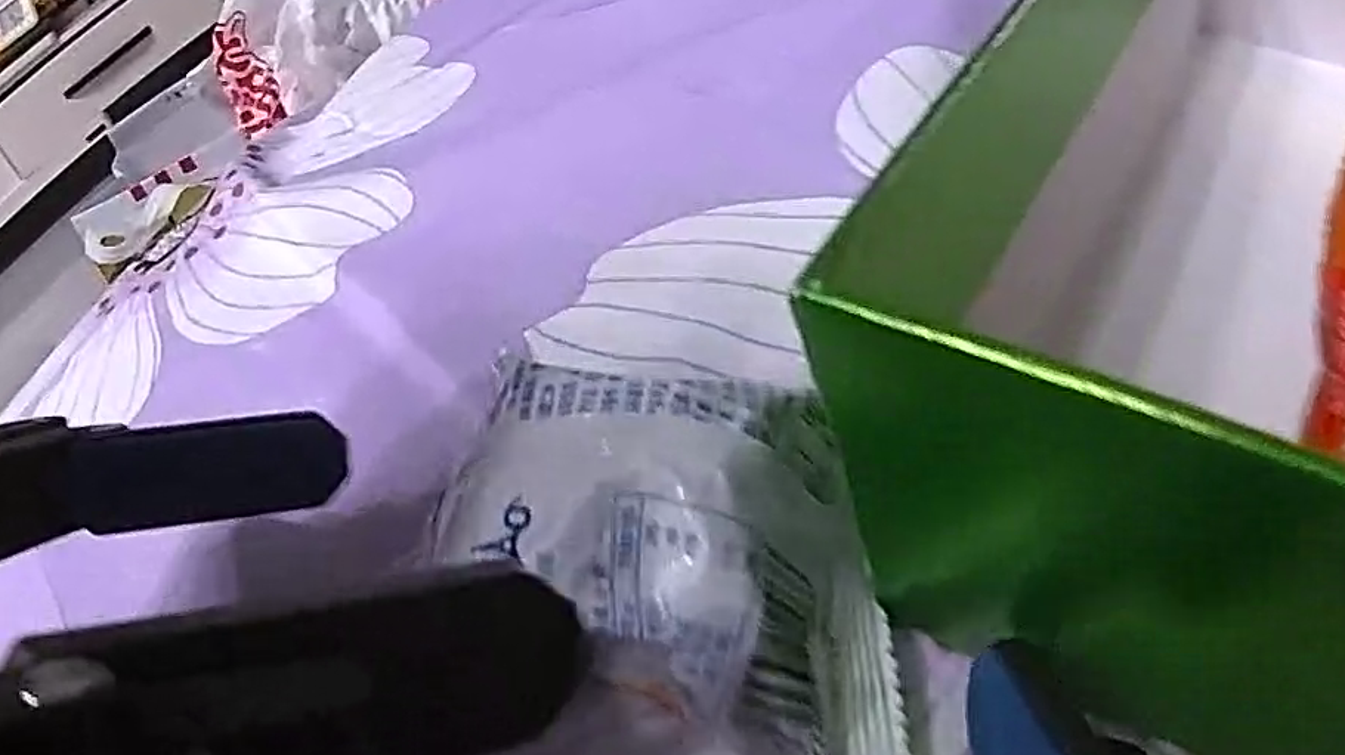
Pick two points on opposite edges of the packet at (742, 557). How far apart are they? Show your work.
True span ≈ 6.7 cm
Opposite edges: (489, 421), (894, 639)
Apparent span = √((894 - 489)² + (639 - 421)²) = 460 px
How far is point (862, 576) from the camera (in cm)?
13.0
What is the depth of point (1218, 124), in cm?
18.7
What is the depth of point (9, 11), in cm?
140.1
